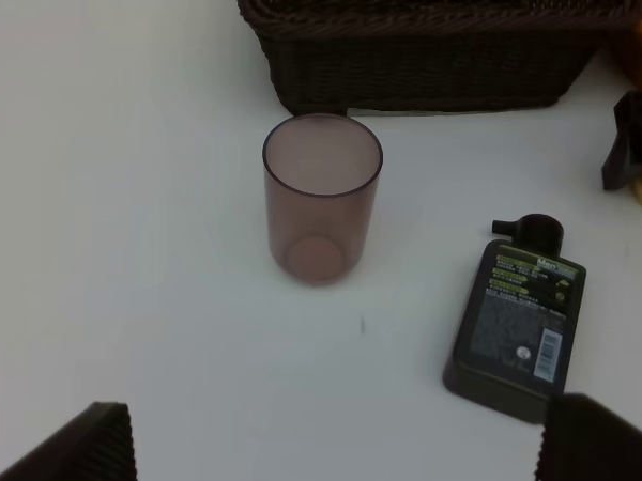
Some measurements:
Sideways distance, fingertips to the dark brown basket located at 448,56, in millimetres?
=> right 92
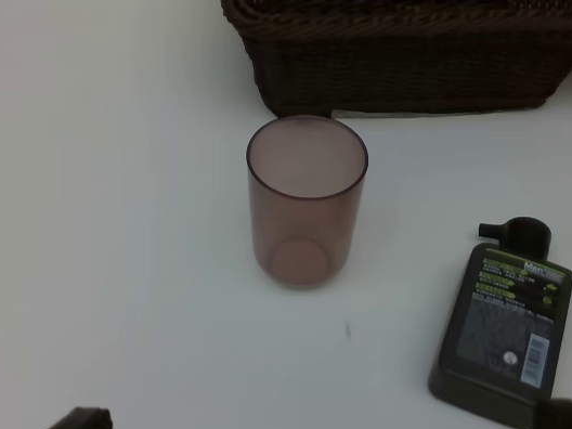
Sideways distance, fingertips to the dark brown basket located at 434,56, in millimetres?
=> right 92
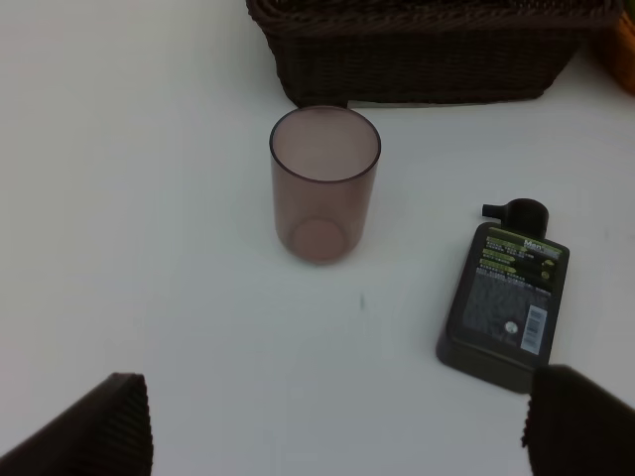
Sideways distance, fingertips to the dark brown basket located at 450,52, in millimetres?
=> right 100
